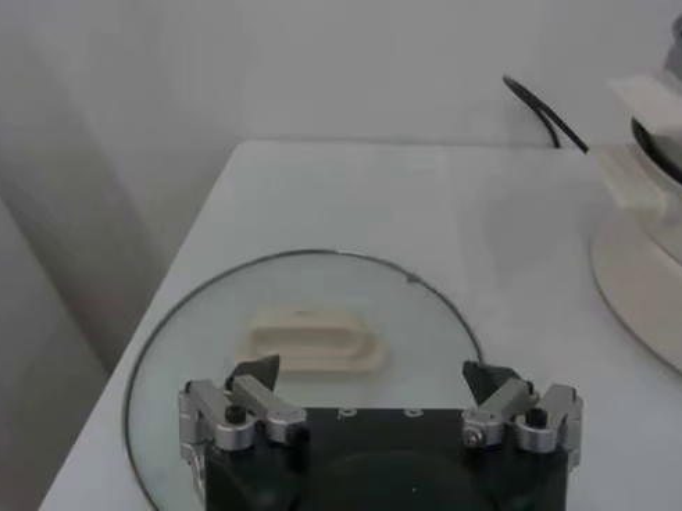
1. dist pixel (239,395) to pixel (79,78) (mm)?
617
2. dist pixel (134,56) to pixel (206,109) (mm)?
107
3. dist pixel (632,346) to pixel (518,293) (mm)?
102
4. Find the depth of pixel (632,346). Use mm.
382
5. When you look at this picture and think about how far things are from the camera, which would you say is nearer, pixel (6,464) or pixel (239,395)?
pixel (239,395)
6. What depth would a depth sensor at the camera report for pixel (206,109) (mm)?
633
